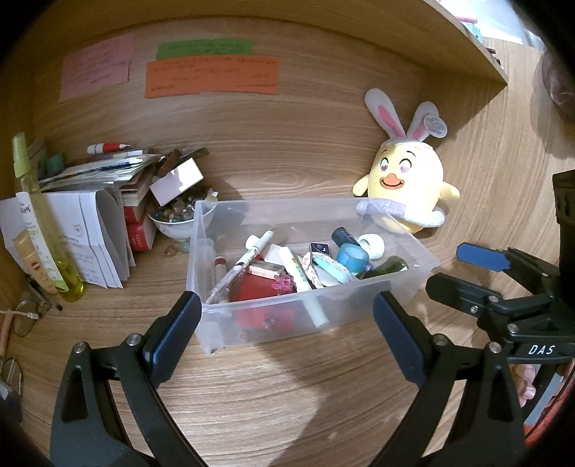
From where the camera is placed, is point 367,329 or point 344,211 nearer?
point 367,329

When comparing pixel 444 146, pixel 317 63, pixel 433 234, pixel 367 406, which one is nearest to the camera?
pixel 367 406

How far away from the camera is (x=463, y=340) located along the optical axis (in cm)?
19.4

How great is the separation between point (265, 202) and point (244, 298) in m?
0.129

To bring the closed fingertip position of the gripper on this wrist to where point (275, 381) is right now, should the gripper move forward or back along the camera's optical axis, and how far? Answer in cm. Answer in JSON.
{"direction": "forward", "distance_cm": 3.4}

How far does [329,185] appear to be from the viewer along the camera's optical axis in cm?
43.5

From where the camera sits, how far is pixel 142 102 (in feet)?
0.782

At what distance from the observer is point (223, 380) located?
0.158 m

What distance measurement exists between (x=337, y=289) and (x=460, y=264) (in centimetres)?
33.3

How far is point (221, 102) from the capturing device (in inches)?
11.28

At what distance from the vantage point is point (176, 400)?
132 millimetres

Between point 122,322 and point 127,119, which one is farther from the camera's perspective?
point 127,119

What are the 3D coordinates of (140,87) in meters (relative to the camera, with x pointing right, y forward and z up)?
(-0.222, 0.223, 0.219)

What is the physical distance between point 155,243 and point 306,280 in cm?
23.5

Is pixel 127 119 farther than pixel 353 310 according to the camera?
Yes

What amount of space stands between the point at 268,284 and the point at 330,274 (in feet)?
0.253

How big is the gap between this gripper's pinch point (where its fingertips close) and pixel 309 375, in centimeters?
10.8

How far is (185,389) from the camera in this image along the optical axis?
14.3cm

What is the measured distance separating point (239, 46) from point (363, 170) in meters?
0.340

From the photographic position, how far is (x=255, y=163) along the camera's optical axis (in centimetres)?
36.3

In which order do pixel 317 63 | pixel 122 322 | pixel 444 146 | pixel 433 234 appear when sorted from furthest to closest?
pixel 433 234 → pixel 444 146 → pixel 317 63 → pixel 122 322

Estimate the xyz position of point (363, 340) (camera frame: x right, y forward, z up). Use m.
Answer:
(0.082, 0.207, -0.116)

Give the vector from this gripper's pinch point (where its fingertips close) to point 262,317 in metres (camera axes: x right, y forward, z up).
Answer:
(-0.019, 0.032, -0.032)

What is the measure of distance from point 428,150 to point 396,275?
0.266 m

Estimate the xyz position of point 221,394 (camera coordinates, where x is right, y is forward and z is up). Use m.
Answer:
(-0.057, 0.147, -0.140)

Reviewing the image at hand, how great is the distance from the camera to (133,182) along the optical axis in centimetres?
20.9

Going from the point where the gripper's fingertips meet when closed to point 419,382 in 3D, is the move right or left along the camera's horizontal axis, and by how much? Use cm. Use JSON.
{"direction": "right", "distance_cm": 4.8}
